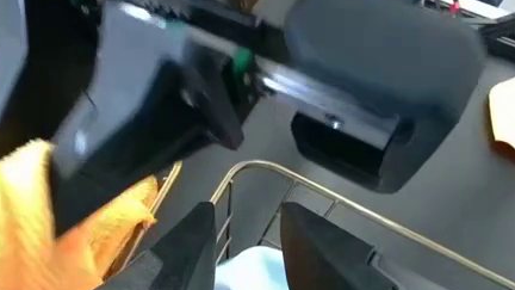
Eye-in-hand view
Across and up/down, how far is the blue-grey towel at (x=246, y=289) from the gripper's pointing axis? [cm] 0.6 centimetres right, 8.2 centimetres down
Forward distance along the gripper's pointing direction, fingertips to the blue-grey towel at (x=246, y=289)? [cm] Roughly 6.9 centimetres
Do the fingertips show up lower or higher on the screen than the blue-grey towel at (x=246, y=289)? Higher
